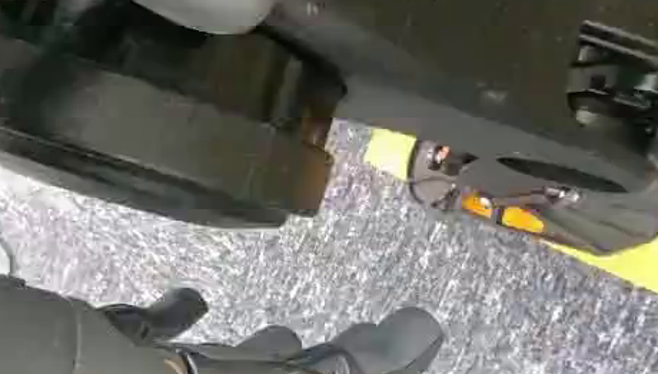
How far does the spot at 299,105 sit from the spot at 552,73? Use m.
0.112
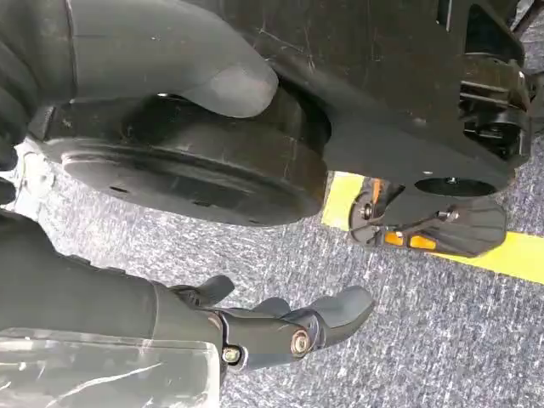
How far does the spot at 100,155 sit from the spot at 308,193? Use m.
0.094
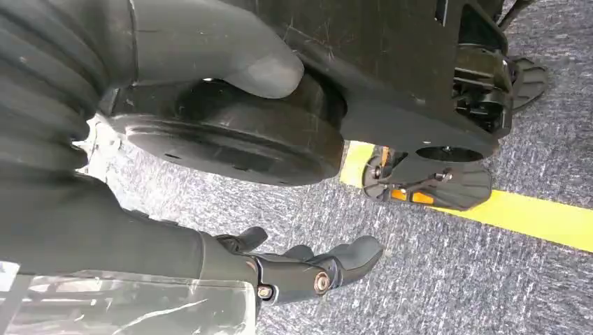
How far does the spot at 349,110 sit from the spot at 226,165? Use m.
0.103
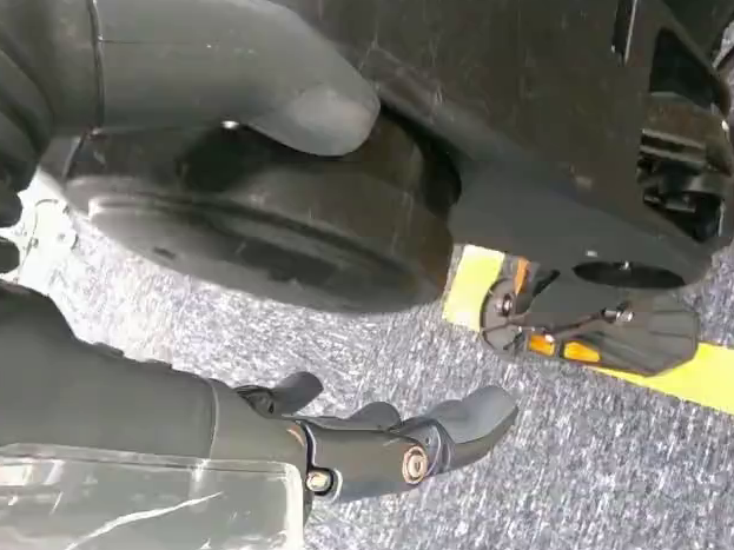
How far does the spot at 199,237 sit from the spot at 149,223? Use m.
0.017
